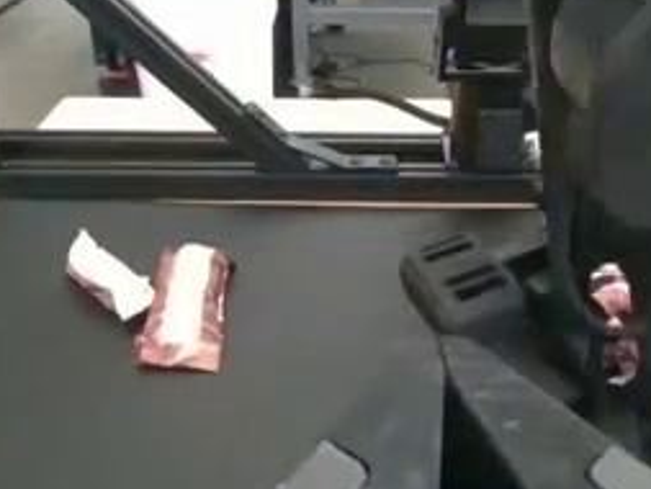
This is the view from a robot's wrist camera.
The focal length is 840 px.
The point at (268, 397) appears at a camera distance of 0.407 m.
In the comparison between the point at (294, 124) and the point at (217, 317), the closer to the camera is the point at (217, 317).
Taking the point at (613, 227) as the reference, the point at (250, 261) is farther away by 0.200 m.
The distance from the camera to the point at (353, 322) minus the distance to the point at (564, 322) comes out to 0.107 m.
